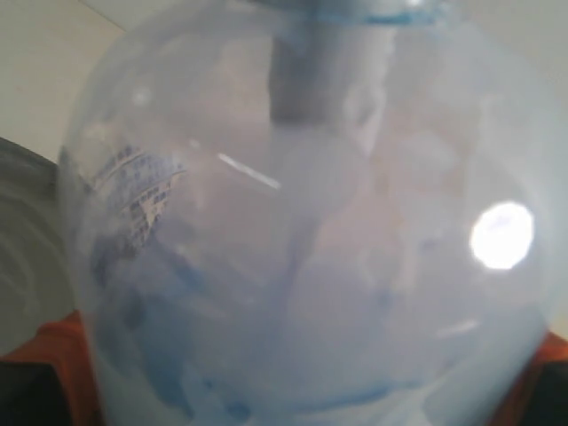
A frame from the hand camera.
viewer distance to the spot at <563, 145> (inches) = 16.3
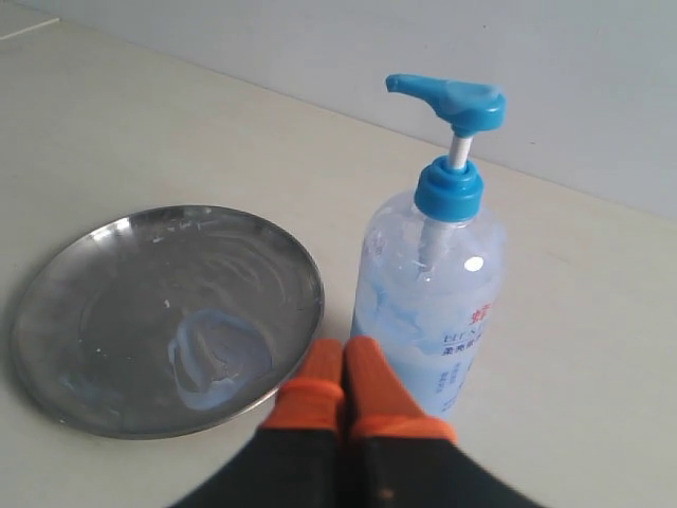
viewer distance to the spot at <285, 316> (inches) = 18.8
